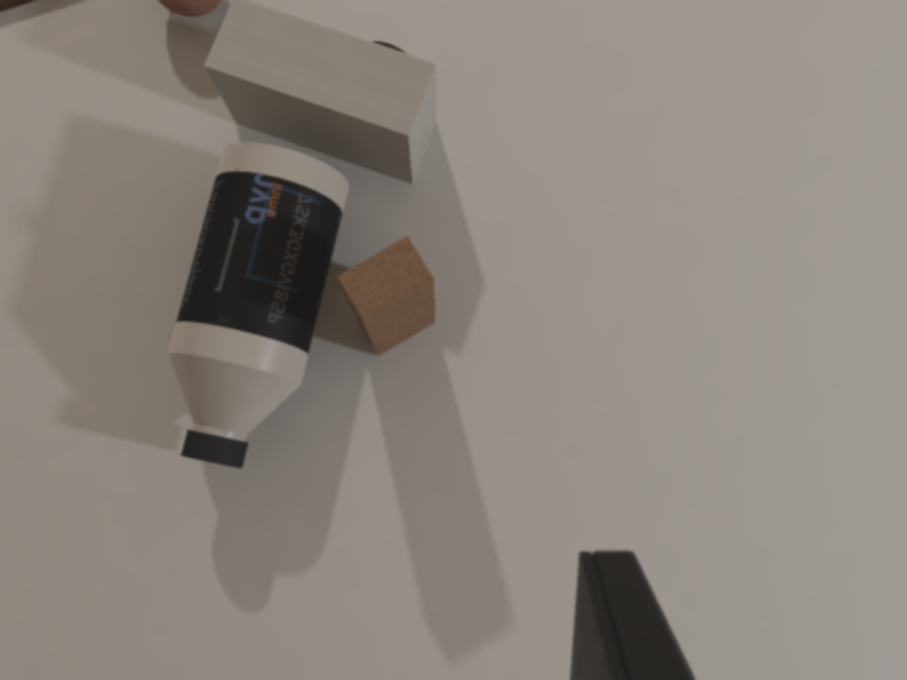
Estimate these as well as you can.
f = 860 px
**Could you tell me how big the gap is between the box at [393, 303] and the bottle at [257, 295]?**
1.6 centimeters

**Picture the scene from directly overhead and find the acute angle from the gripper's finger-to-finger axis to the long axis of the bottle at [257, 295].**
79 deg

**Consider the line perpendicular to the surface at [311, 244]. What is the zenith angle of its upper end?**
52 deg

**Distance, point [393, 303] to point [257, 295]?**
7.4 centimeters

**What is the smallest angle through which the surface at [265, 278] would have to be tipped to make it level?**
20 deg

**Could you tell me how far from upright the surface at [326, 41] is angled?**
90 deg

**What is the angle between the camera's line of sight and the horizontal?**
80 deg

